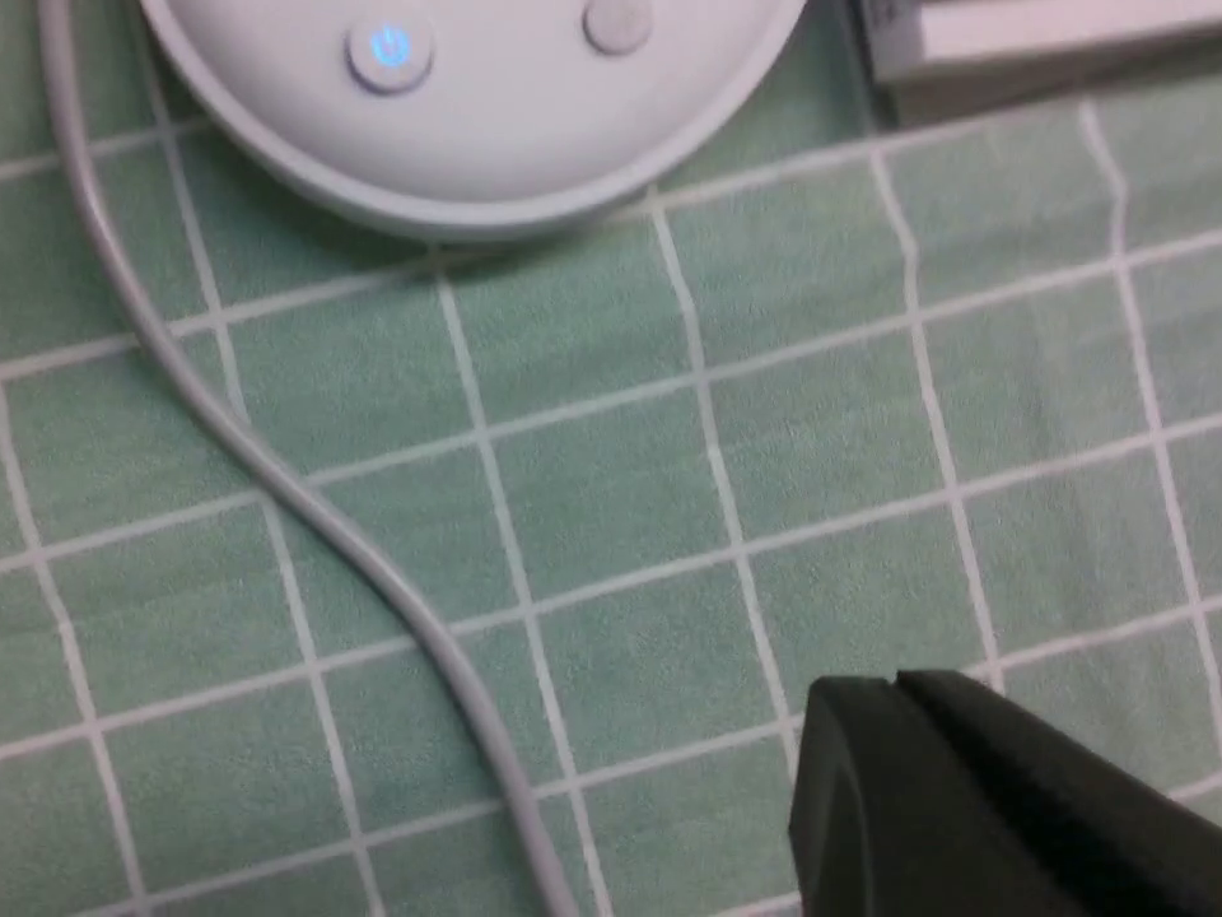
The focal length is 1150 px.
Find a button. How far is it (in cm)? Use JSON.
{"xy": [387, 42], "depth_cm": 21.3}
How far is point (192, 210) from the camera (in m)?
0.25
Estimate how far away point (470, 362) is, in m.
0.25
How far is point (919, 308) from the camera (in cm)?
25.3
